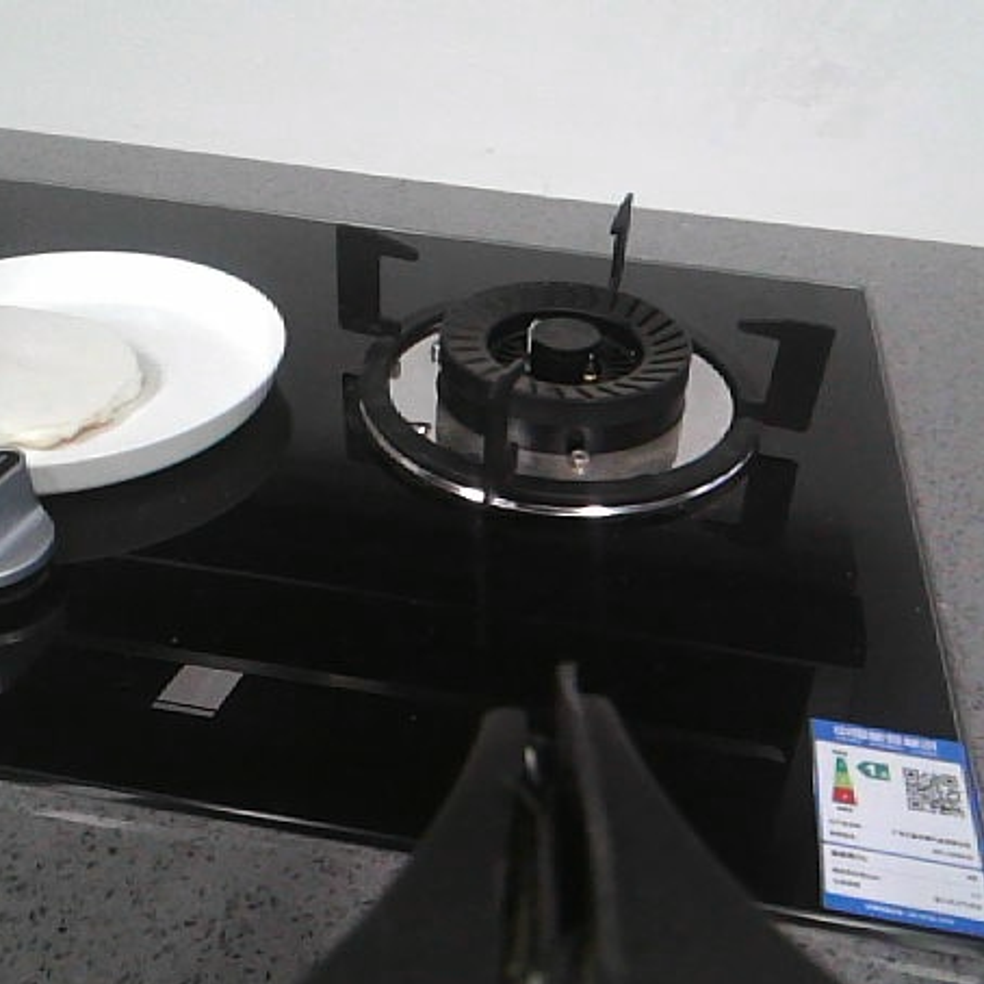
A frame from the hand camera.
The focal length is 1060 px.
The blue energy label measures 4.8 cm across.
